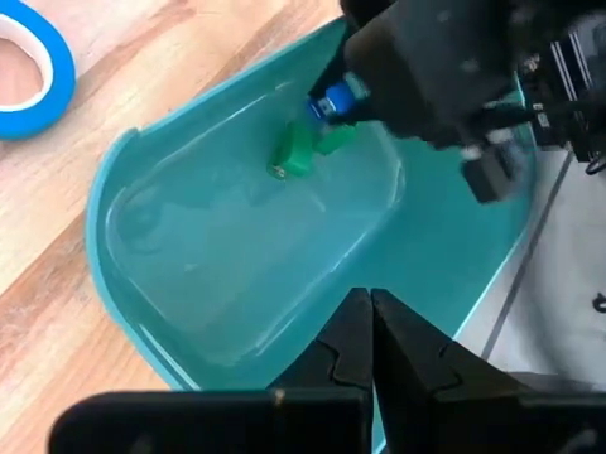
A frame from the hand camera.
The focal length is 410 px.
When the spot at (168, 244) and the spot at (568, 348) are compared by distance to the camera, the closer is the spot at (168, 244).
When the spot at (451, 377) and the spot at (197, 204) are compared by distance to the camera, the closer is the spot at (451, 377).
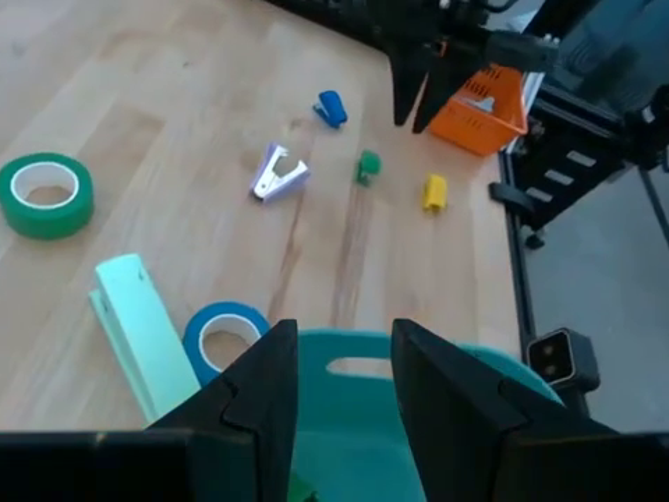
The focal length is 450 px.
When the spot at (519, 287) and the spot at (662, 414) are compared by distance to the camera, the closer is the spot at (519, 287).
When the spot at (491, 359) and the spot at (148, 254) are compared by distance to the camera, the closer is the spot at (491, 359).
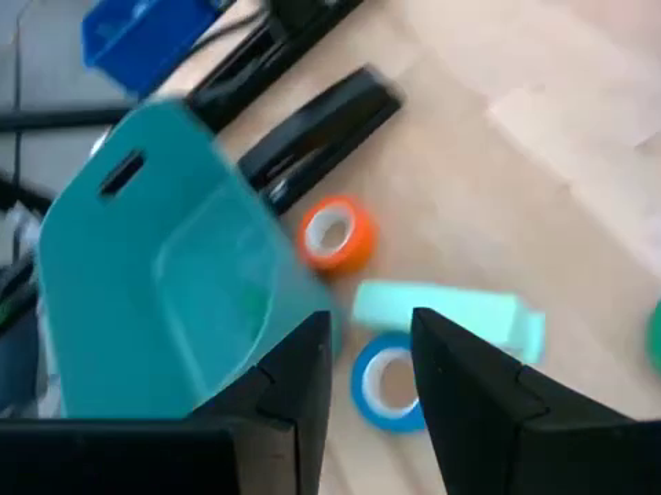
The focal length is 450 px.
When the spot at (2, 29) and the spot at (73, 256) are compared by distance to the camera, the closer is the spot at (73, 256).
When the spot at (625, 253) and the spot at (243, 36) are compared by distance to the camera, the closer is the spot at (625, 253).
